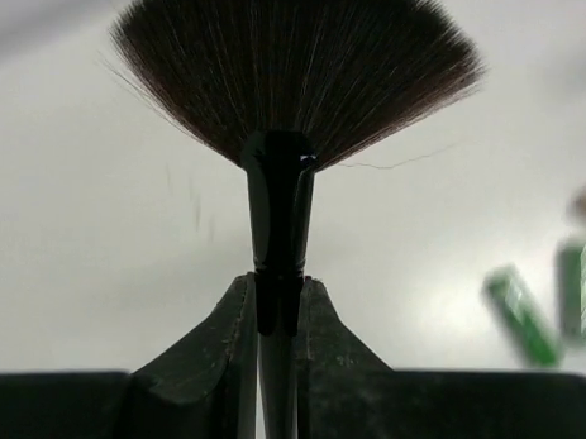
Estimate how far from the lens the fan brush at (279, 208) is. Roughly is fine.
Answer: 124 mm
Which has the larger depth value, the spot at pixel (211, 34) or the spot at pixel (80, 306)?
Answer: The spot at pixel (80, 306)
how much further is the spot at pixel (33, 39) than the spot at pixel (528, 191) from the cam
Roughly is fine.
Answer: 81 mm
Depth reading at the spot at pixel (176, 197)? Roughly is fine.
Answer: 415 mm
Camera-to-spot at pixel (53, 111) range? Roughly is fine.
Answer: 457 mm
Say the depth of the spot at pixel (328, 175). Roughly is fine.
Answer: 400 mm
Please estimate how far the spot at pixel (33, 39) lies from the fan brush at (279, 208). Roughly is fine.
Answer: 433 mm
